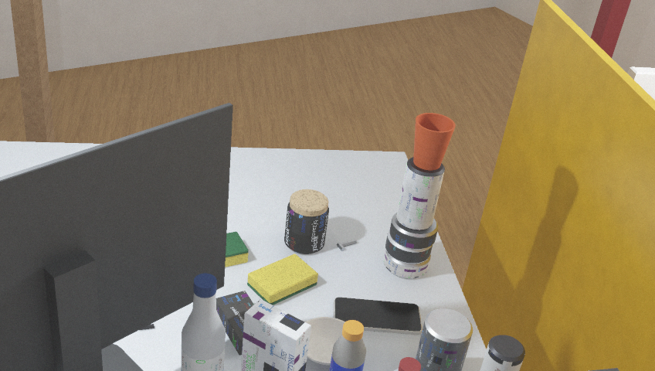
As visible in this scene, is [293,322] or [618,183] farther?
[618,183]

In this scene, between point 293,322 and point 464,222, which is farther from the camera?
point 464,222

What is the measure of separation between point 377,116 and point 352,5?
3.648 feet

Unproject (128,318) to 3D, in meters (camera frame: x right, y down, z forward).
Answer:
(-0.278, 0.185, 1.087)

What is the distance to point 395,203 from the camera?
5.375ft

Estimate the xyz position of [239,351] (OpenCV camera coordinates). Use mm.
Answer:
(-139, 261, 1224)

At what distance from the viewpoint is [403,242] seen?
1387mm

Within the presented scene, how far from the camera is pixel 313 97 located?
3.829m

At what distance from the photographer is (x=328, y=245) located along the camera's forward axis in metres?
1.492

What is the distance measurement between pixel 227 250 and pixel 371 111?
8.031 feet

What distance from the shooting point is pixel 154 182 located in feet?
3.290

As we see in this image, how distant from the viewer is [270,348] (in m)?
1.058

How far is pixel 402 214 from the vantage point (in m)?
1.376

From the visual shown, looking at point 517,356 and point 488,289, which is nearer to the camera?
point 517,356

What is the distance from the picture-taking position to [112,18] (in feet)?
12.403

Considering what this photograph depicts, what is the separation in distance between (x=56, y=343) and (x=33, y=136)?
5.895 ft

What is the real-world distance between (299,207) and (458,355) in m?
0.405
